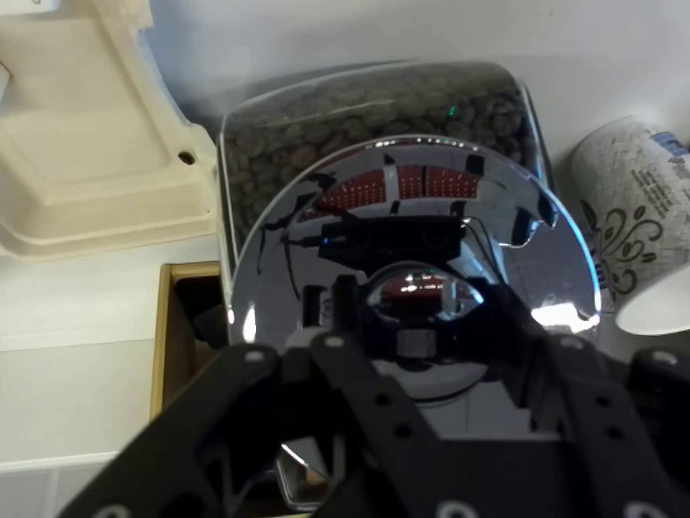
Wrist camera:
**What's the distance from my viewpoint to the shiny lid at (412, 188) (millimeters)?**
182 millimeters

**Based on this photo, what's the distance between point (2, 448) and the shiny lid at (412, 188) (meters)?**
0.438 meters

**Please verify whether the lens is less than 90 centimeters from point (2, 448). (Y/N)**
Y

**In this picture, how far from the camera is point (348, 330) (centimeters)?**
13.4 centimeters

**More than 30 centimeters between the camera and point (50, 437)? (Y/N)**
Y

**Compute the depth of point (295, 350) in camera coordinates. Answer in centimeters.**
12.9 centimeters

